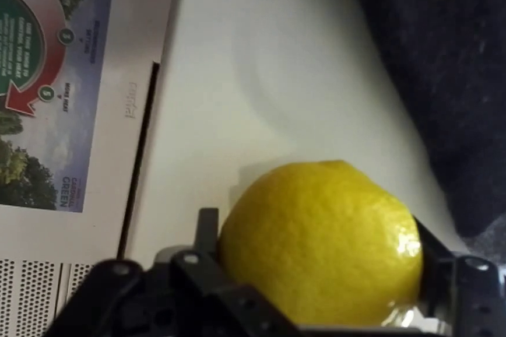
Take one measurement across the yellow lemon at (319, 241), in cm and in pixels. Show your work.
True size ≈ 6.2 cm
Endpoints: (246, 188), (407, 305)
Size in pixels = √((407 - 246)² + (305 - 188)²) = 199 px
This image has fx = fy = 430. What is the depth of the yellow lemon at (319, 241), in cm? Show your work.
Distance = focal length · true size / size in pixels = 430 · 6.2 / 199 = 13.4 cm
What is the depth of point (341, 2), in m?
0.15
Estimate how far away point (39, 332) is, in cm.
39.7
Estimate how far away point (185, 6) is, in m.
0.14
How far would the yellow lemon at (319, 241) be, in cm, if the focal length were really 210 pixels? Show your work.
Distance = focal length · true size / size in pixels = 210 · 6.2 / 199 = 6.5 cm
